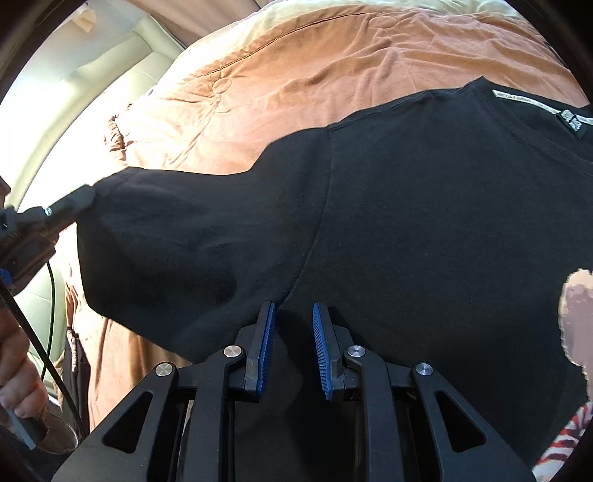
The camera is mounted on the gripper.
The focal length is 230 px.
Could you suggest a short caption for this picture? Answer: Grippers handling a black T-shirt on a bed
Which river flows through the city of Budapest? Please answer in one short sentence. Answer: The Danube flows through Budapest.
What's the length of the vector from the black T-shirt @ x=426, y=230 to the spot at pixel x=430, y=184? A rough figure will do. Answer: 3 cm
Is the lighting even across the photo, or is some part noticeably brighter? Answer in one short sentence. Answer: The upper left is noticeably brighter and looks washed out.
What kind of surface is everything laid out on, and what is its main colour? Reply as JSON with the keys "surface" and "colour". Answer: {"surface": "bed", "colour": "peach-orange"}
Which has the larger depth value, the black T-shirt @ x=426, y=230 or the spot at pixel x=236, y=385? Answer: the black T-shirt @ x=426, y=230
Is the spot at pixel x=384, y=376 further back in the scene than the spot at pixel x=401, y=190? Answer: no
